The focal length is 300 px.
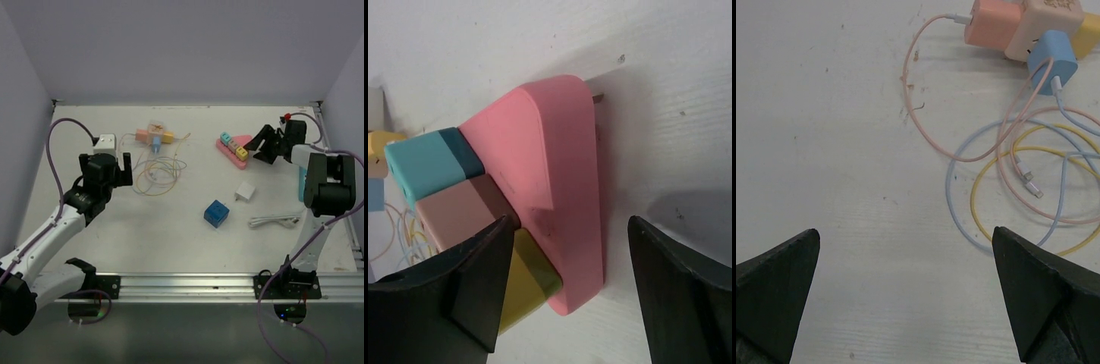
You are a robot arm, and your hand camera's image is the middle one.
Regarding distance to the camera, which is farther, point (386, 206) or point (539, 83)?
point (386, 206)

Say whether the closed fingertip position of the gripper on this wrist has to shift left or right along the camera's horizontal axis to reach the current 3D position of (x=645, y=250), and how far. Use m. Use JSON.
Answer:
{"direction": "right", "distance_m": 0.026}

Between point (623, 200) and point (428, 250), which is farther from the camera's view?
point (428, 250)

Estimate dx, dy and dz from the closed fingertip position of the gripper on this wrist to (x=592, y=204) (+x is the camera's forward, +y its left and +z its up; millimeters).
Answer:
(3, -11, 9)

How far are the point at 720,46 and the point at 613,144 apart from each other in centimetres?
6.6

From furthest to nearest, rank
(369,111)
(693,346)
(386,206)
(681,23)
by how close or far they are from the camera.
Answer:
1. (386,206)
2. (369,111)
3. (681,23)
4. (693,346)

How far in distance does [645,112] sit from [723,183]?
0.048 metres

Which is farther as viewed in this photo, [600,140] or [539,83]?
[600,140]

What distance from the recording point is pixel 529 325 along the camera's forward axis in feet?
0.896

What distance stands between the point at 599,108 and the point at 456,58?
5.97 inches

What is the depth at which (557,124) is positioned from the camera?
0.123 m

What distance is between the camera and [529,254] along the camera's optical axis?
159 mm

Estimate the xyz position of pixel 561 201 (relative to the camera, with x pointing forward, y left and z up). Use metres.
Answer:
(0.137, -0.006, -0.009)

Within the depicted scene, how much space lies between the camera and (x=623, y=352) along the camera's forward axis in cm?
19.1

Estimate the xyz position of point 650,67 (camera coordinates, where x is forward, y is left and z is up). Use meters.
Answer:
(0.133, -0.046, 0.052)

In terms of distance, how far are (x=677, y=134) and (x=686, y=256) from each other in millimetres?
64

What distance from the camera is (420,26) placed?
0.283 meters

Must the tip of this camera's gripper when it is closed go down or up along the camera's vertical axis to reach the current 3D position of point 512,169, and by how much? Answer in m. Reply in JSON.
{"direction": "up", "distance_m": 0.027}

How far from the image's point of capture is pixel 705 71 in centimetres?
11.7

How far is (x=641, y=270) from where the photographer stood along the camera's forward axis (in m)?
0.117

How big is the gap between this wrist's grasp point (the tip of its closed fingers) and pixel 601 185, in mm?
35

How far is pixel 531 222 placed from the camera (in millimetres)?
158

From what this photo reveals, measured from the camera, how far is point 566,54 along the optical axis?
0.549 ft

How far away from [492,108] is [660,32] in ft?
0.280

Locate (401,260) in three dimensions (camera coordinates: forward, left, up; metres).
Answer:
(0.520, 0.250, -0.133)

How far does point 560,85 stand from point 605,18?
0.158 feet

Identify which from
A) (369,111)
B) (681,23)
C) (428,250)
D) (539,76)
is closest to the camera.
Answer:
(681,23)
